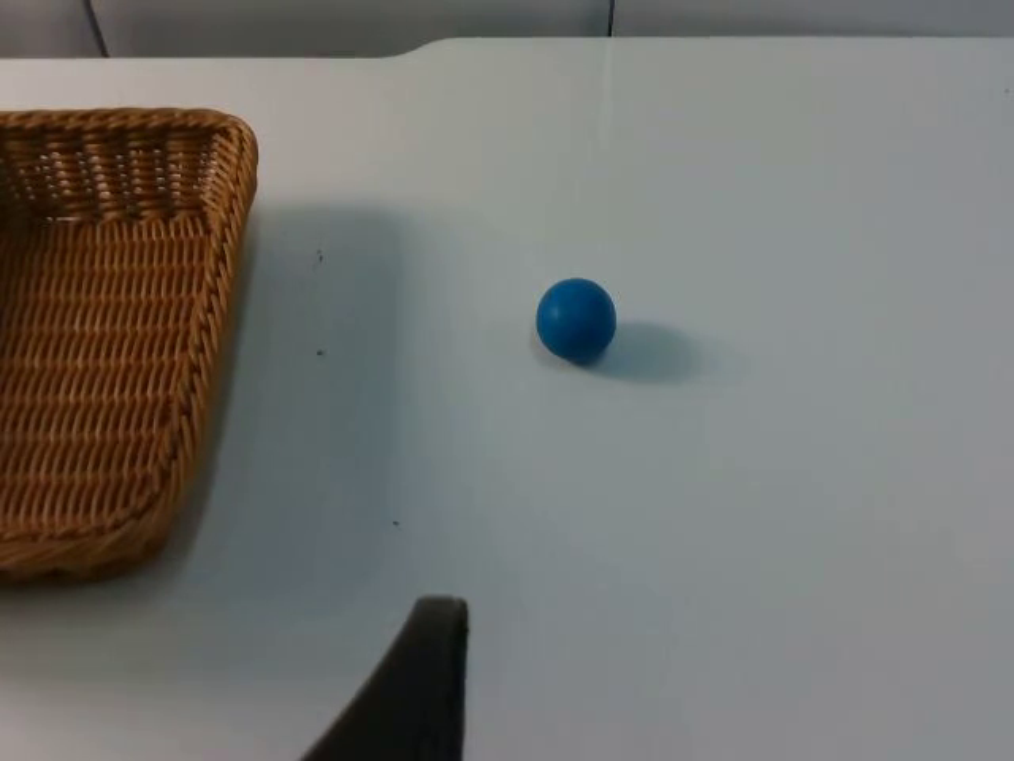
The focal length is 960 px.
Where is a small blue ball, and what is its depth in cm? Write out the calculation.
Location: (574, 317)
Edge pixels: (539, 301), (612, 337)
Span in pixels = √((612 − 539)² + (337 − 301)²) = 81 px
Actual span ≈ 4.3 cm
Depth = focal length × actual span / span in pixels = 960 × 4.3 / 81 = 51.0 cm
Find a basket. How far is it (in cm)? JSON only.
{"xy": [214, 270], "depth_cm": 48.8}
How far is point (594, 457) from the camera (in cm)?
48.0
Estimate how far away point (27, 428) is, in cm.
48.0
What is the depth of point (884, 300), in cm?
55.2
